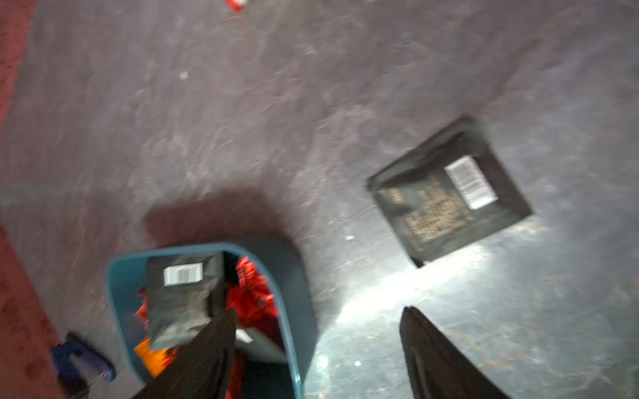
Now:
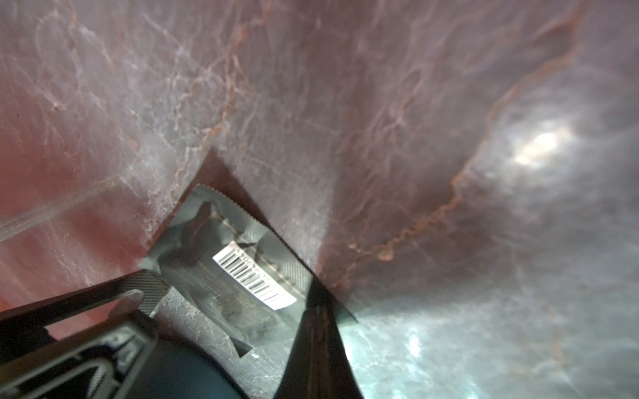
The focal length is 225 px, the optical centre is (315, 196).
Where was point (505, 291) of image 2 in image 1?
[536, 130]
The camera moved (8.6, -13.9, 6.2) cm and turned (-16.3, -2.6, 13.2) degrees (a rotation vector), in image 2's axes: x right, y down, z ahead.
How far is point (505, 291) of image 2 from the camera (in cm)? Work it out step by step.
Same point in image 1: (536, 130)
Lens distortion: small
With the camera's turn undone = (536, 130) rotated by (16.3, 2.6, -13.2) degrees = (567, -20)
Shift in y = -20 - 291 = -311 px
Pixels from centre = -20 - 196 = -216 px
Depth = (focal length × move down - pixels from centre × move ahead) / shift = (225 × (-13.9) - (-216) × 6.2) / (-311) = (-3127.5 - (-1339.2)) / (-311) = -1788.3 / (-311) = 5.8 cm
